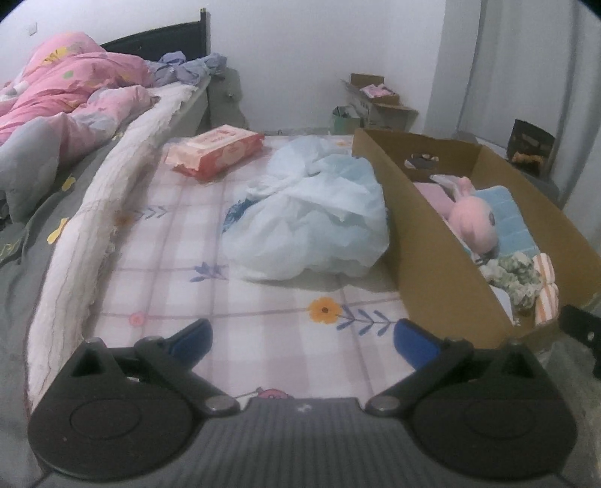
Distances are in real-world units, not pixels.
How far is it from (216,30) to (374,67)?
1.160 metres

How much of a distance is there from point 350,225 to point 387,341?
0.128m

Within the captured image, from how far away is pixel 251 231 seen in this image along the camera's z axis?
0.303 m

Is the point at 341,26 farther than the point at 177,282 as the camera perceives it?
Yes

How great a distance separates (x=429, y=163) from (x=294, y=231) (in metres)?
0.341

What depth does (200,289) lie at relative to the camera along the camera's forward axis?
1.032 ft

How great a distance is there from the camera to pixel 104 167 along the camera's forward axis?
1.410ft

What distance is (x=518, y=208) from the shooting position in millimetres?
381

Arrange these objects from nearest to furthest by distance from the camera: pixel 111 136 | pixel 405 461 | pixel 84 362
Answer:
pixel 405 461, pixel 84 362, pixel 111 136

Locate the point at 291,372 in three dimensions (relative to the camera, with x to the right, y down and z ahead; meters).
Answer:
(-0.010, 0.112, 0.252)

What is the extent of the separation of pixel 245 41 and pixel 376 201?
1872 mm

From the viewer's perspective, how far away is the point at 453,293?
8.59 inches

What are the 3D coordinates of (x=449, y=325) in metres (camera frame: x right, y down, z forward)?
(0.134, 0.064, 0.224)

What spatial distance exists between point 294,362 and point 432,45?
5.890ft

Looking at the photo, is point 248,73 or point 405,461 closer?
point 405,461

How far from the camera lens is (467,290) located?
199 mm

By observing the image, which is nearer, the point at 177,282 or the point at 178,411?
the point at 178,411

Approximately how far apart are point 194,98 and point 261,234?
3.447 ft

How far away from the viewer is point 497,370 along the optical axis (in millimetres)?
67

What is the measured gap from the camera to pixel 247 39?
145.1cm

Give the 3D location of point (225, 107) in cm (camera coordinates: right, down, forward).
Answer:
(-54.9, -106.3, 178.1)

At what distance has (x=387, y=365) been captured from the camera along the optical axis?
0.848ft

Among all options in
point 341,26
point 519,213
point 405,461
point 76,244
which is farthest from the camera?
point 341,26
